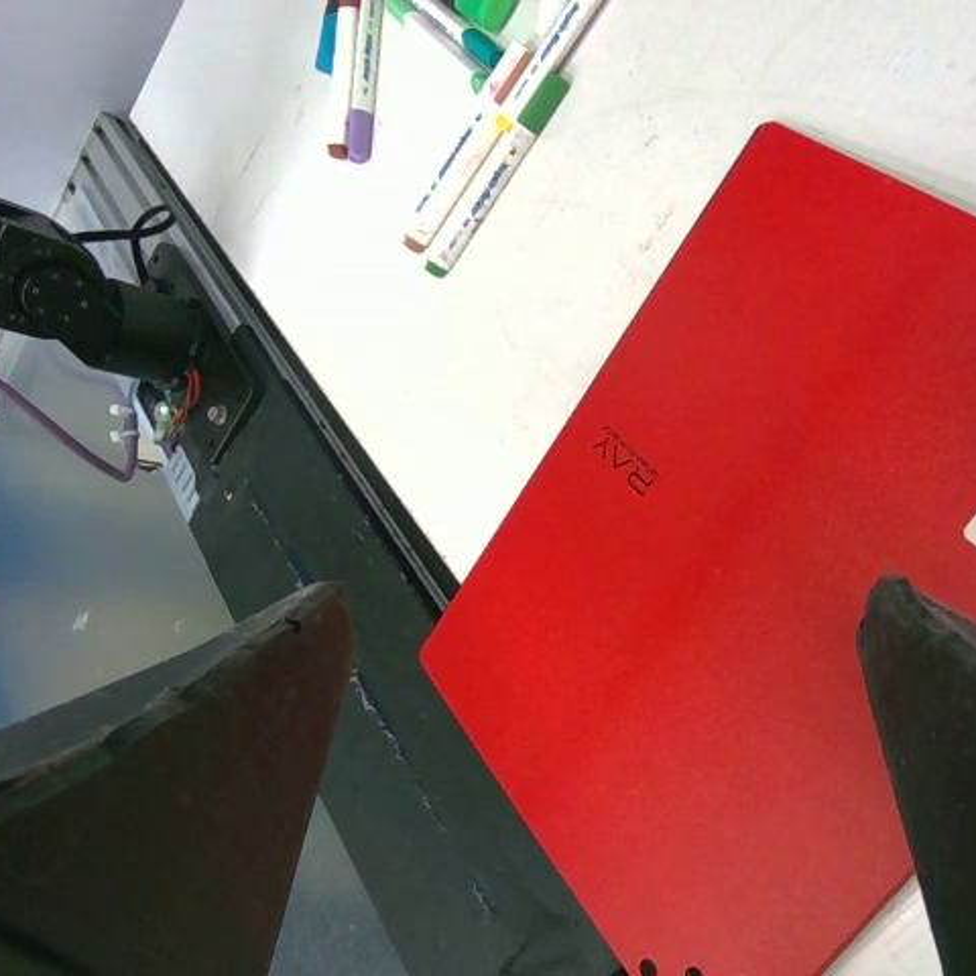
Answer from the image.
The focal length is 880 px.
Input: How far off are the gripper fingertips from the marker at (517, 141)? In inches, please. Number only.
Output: 14.6
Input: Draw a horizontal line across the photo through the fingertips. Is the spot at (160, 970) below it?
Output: yes
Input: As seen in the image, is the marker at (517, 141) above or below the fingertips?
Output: above
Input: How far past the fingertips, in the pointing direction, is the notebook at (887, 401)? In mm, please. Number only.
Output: 149
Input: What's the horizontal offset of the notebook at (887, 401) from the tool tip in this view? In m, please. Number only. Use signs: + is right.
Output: 0.102
